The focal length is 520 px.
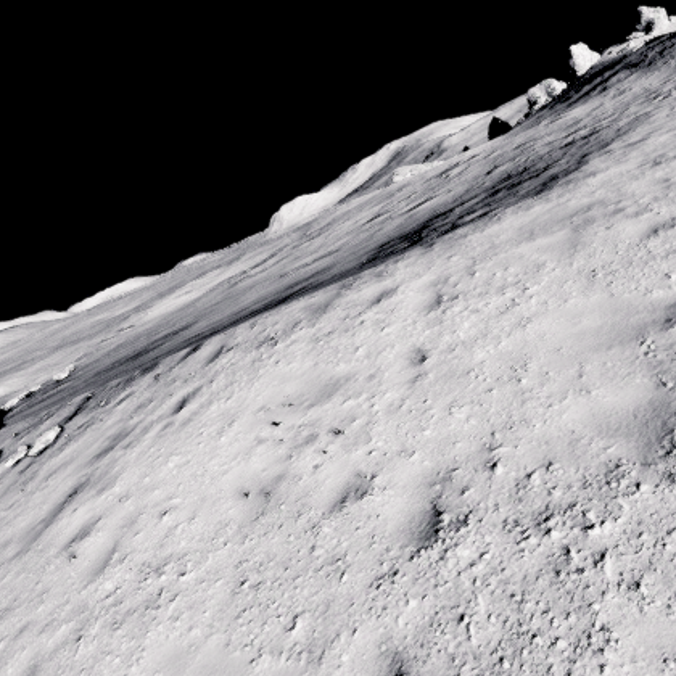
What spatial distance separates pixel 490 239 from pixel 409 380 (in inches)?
163

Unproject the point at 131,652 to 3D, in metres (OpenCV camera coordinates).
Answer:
(-2.04, 3.11, 4.86)

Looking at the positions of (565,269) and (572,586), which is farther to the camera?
(565,269)

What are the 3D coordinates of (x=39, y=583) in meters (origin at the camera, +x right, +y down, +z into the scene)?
(-3.90, 3.21, 6.47)

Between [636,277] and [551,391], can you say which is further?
[636,277]

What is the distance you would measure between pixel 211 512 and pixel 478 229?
7471mm

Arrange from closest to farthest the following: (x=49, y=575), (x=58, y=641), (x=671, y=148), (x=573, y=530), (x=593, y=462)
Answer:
1. (x=573, y=530)
2. (x=593, y=462)
3. (x=58, y=641)
4. (x=49, y=575)
5. (x=671, y=148)

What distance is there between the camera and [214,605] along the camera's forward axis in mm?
4927

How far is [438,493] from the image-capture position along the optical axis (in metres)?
4.97

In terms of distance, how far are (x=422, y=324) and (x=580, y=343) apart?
2.37 metres

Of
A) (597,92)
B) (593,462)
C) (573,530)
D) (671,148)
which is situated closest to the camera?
(573,530)

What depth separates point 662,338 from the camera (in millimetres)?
5514

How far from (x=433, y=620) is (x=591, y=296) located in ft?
15.2

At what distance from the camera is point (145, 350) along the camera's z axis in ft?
52.7

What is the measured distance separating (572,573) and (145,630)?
409cm

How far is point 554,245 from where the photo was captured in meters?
8.27

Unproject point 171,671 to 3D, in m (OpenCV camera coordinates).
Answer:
(-1.52, 3.04, 4.48)

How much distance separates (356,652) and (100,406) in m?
8.47

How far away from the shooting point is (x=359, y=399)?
6.86m

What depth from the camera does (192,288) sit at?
27894mm

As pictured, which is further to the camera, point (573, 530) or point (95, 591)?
point (95, 591)

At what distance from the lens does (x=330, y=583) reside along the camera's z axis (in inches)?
181

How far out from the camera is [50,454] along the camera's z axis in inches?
389
